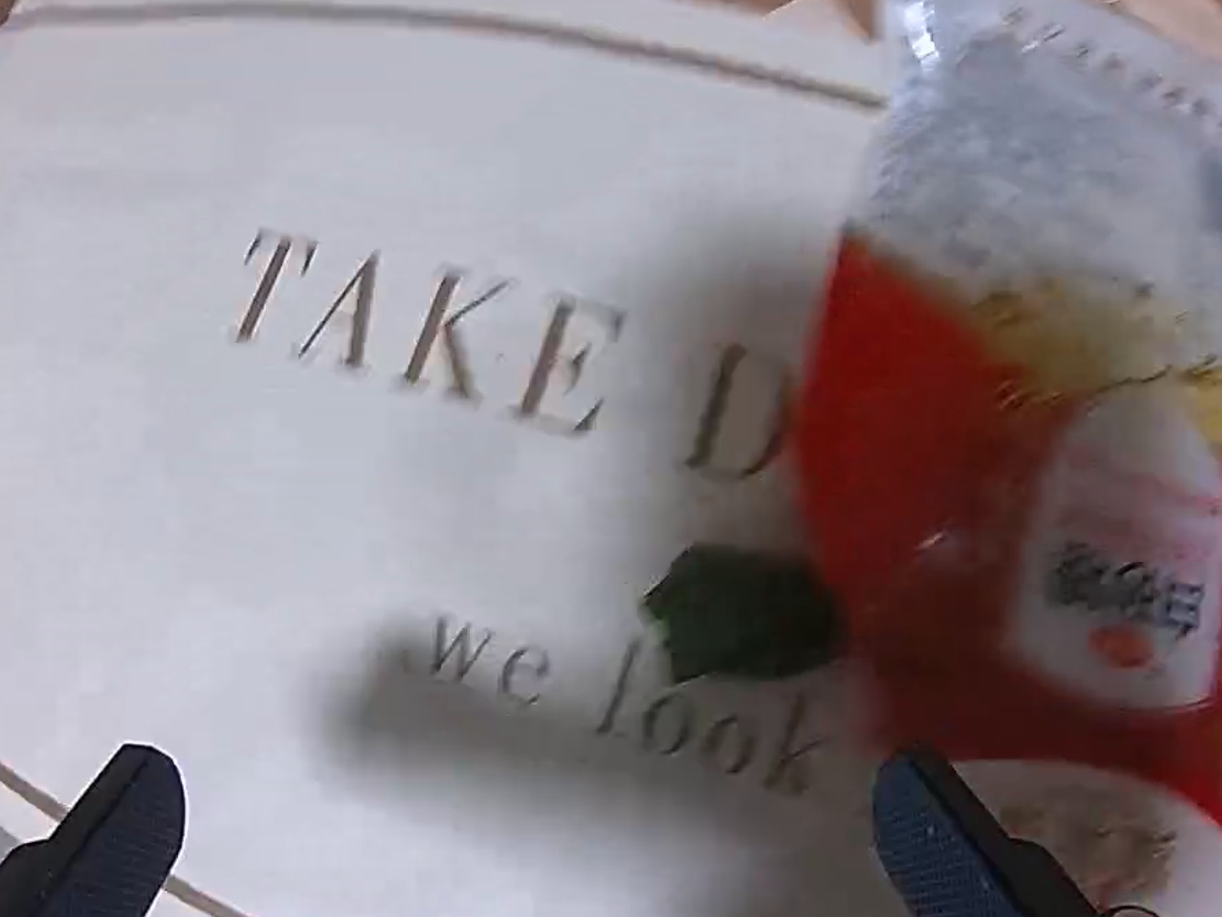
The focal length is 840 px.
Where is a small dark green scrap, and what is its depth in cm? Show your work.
Position in the image: (745, 625)
Endpoints: (646, 615), (836, 609)
Size in the image = sqrt((836 - 646)^2 + (615 - 609)^2) = 190 px
True size: about 3.6 cm
Depth = focal length * true size / size in the image = 840 * 3.6 / 190 = 15.9 cm
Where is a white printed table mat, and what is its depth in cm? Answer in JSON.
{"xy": [245, 536], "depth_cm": 17.3}
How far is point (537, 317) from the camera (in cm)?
17.0
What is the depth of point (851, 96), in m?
0.17
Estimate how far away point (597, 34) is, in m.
0.18
